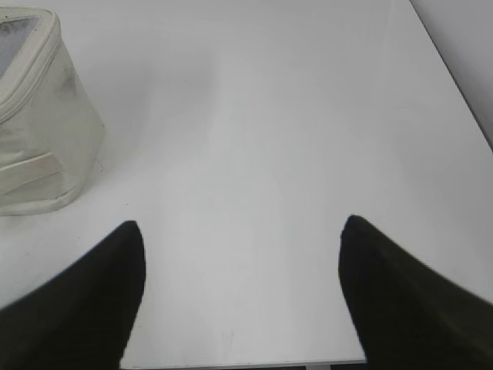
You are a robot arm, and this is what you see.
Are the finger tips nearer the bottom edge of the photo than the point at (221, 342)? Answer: No.
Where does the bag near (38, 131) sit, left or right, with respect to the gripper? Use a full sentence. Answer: To reach the bag near (38, 131), the hand has to go left.
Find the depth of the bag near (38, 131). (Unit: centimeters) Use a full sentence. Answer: The bag near (38, 131) lies at roughly 30.4 cm from the camera.
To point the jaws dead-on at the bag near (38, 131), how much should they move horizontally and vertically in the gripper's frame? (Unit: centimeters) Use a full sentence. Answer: To center the bag near (38, 131) on the tool axis, the gripper moves 16.1 cm to the left and 2.4 cm down.
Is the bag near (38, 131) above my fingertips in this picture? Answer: Yes.
